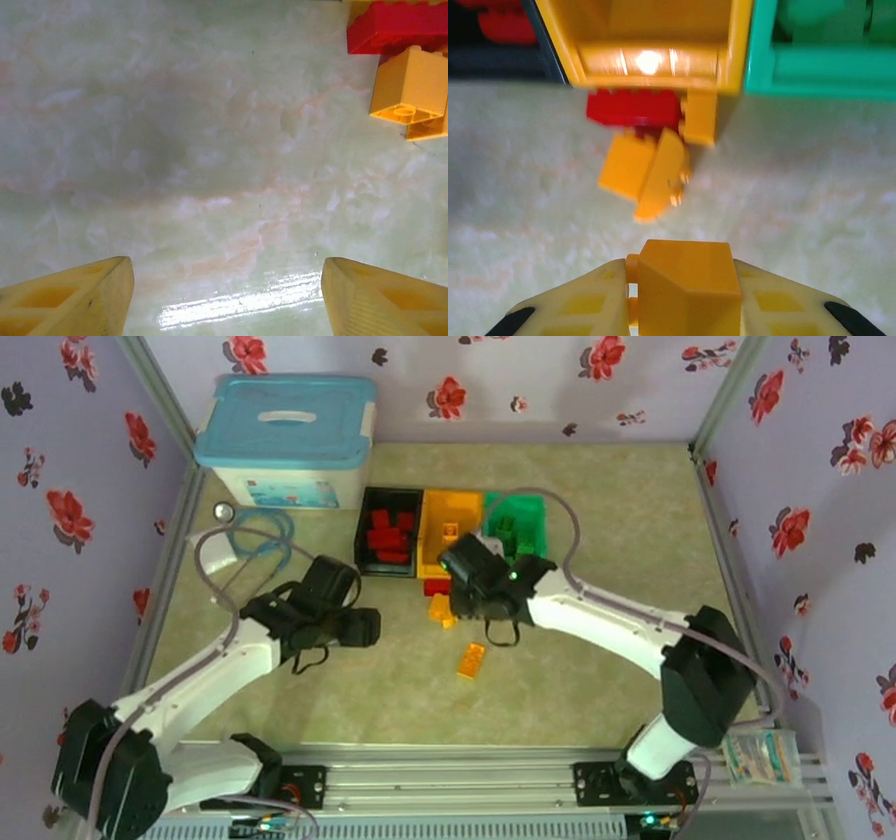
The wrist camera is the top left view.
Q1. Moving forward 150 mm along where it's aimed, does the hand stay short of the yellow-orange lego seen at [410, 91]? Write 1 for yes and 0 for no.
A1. 0

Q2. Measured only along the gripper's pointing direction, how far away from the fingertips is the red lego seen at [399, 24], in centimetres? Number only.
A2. 13.0

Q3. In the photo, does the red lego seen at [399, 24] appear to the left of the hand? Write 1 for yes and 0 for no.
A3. 0

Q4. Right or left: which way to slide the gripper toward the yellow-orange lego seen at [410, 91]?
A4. right

